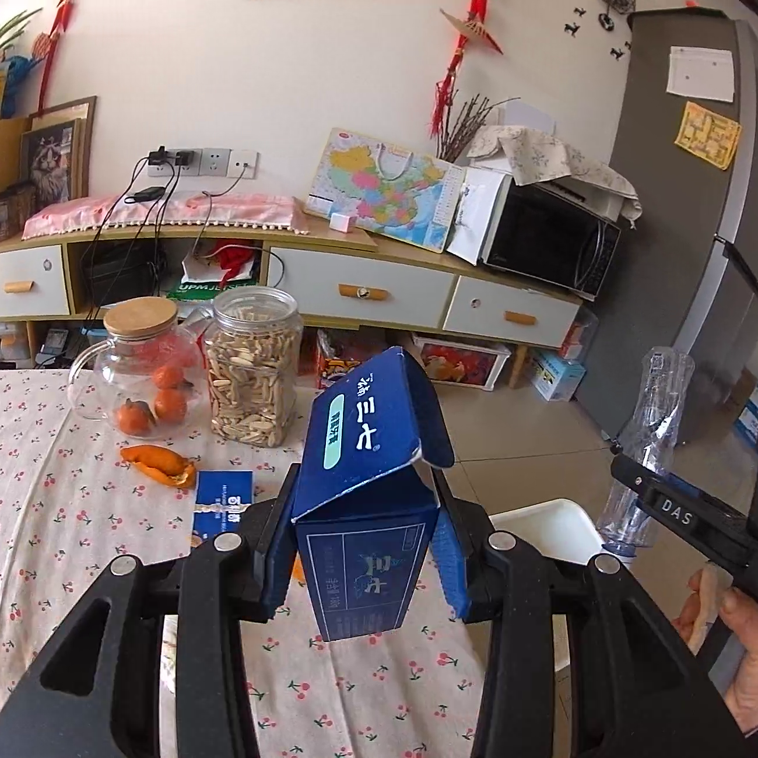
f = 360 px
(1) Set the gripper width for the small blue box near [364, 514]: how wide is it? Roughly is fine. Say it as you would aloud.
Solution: four centimetres
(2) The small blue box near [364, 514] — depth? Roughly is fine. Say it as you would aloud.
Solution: nine centimetres
